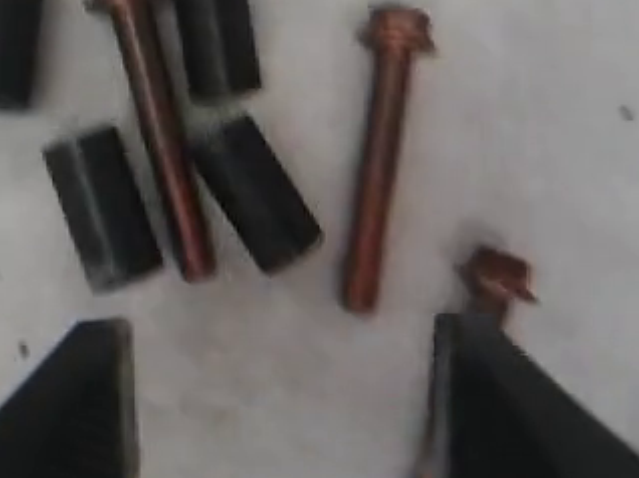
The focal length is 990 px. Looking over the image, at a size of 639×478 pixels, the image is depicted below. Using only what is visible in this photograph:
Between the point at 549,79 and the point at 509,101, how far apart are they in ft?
0.04

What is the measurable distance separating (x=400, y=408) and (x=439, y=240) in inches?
1.65

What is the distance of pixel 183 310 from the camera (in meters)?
0.23

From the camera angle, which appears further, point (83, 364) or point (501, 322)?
point (501, 322)

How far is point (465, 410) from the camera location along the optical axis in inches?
4.13

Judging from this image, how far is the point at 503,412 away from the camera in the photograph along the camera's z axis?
0.10m

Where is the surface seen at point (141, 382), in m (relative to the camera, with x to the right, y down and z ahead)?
(-0.041, 0.033, 0.232)

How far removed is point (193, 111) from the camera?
232 millimetres

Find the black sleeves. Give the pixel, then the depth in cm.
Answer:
(3,29), 20.6 cm

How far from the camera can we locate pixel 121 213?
8.50 inches

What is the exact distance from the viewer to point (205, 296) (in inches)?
9.27

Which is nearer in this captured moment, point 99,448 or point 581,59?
point 99,448

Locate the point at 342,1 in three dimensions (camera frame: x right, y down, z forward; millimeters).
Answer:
(6, -59, 241)

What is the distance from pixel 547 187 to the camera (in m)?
0.26

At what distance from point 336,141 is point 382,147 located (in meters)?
0.01

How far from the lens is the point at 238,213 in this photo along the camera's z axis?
224 millimetres
